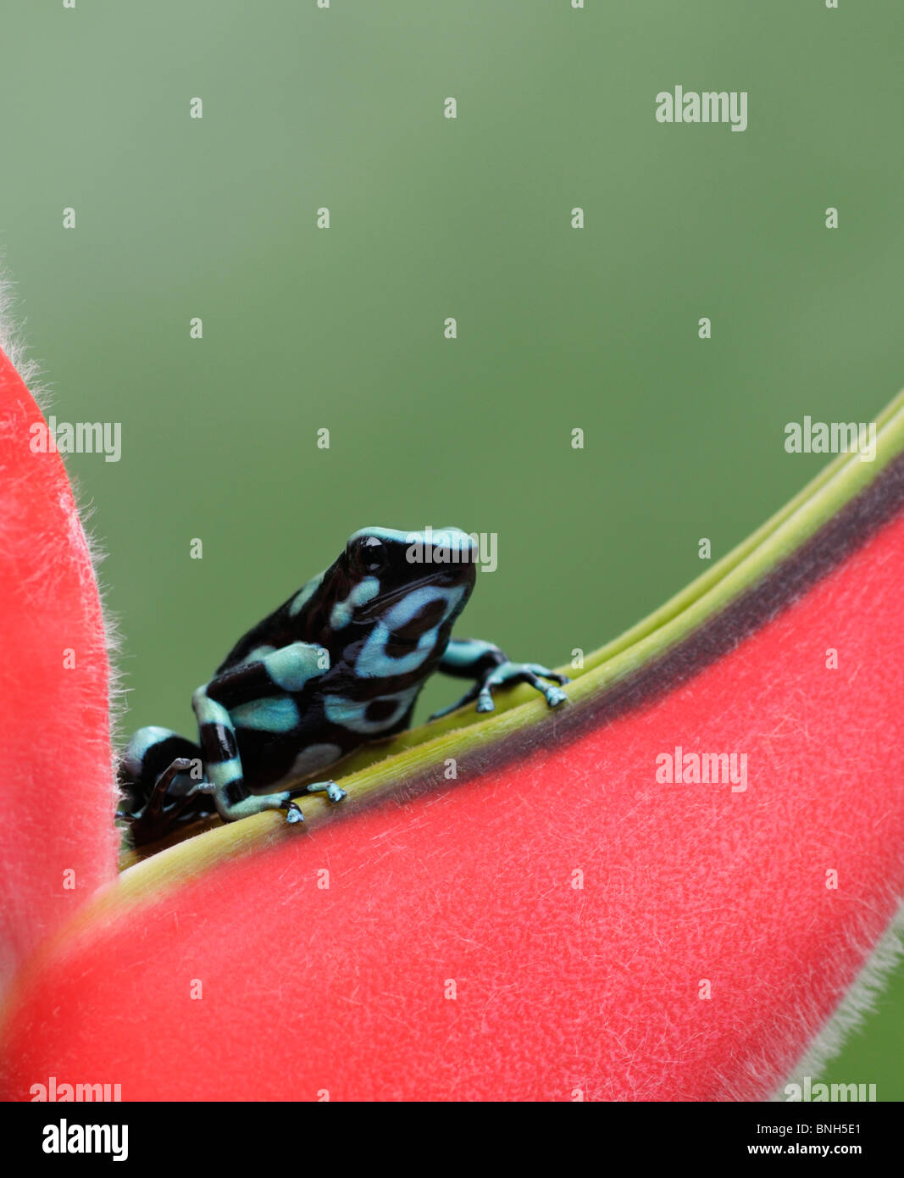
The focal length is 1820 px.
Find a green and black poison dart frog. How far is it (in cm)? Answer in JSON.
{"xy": [323, 683], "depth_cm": 12.9}
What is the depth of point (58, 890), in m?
0.102
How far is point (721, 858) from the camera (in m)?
0.104
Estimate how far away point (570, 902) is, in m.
0.103
